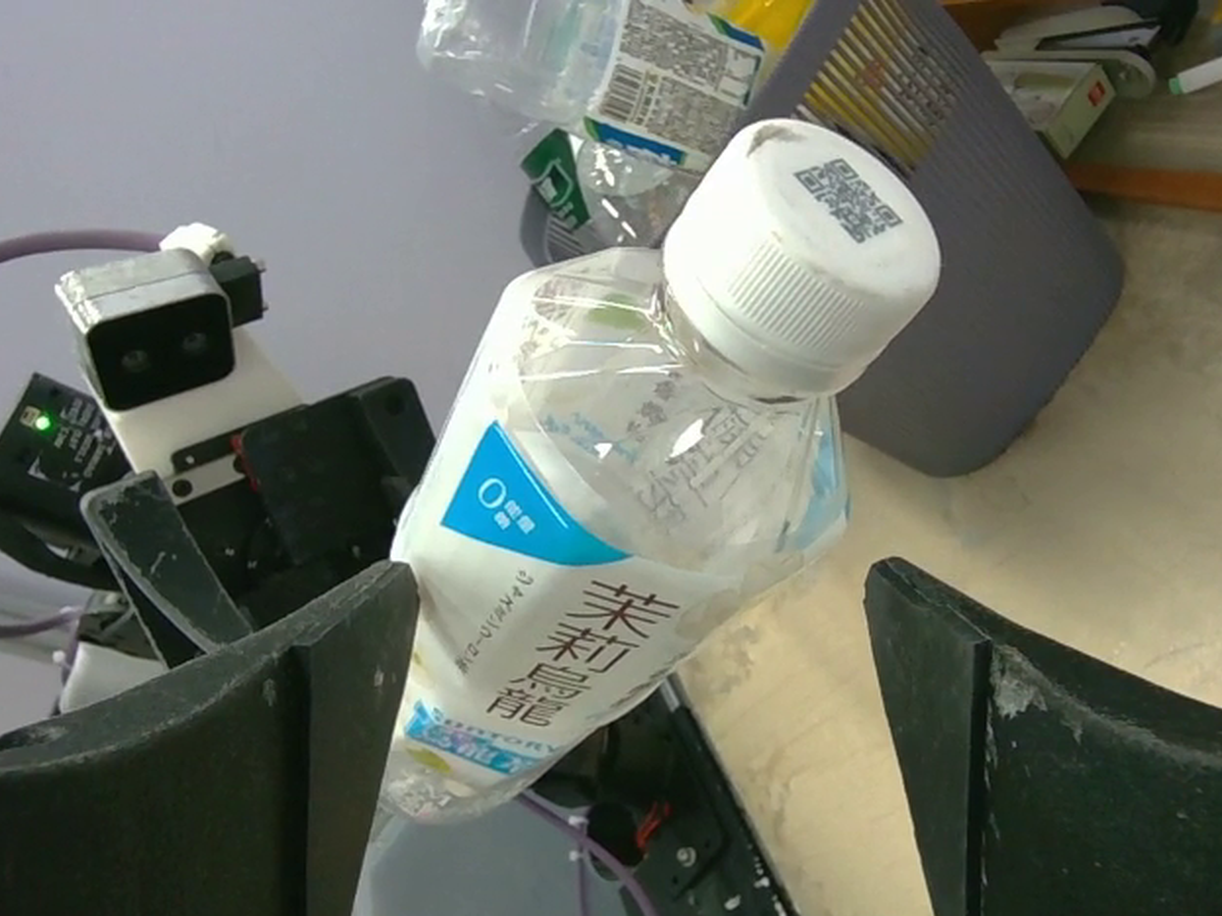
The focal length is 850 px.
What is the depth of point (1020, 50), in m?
0.624
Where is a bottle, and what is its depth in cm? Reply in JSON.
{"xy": [630, 495], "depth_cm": 10.8}
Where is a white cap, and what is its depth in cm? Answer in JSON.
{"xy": [797, 246], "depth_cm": 8.9}
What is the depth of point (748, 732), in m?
0.640
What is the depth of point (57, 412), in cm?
30.6
